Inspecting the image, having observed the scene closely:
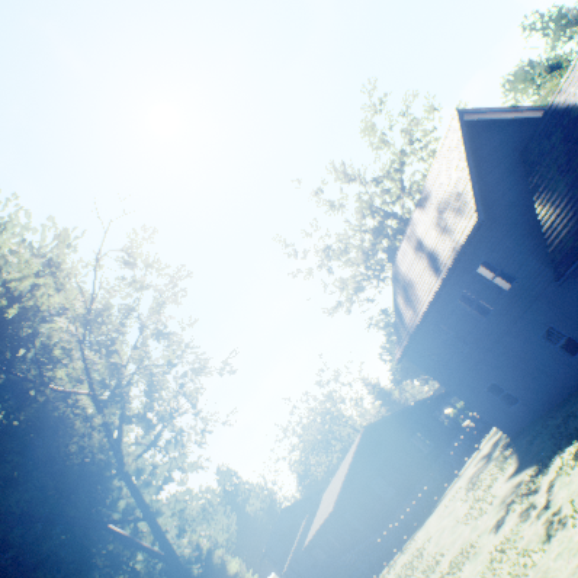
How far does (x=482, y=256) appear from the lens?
19.3m

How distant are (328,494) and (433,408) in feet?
44.9

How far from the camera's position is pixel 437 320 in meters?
23.1

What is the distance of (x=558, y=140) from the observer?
1873 cm

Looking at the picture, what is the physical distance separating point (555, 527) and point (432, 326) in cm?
1346

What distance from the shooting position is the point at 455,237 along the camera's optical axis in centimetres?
2025

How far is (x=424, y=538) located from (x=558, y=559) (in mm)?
15341

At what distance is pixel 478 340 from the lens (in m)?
22.0

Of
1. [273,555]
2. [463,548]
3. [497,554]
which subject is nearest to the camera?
[497,554]

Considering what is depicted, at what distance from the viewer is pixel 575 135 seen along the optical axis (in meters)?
17.7

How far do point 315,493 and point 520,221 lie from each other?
5555 centimetres

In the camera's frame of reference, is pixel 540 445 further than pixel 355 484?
No

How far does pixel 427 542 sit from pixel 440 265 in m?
13.2

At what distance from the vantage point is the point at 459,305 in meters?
21.5

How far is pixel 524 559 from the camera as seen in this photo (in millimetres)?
10696

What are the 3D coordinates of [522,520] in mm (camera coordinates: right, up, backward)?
(6622, -6661, -12950)

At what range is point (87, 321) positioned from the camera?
16.4 meters

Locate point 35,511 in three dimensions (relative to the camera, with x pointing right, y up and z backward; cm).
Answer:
(-1046, -922, -1762)

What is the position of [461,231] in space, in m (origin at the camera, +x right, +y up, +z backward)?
(6.91, 2.17, -19.69)

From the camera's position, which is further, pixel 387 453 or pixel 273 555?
pixel 273 555

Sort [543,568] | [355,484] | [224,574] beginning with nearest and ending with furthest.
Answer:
[543,568] → [355,484] → [224,574]

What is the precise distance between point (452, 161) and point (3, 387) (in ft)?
81.3

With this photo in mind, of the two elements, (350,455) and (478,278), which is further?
(350,455)
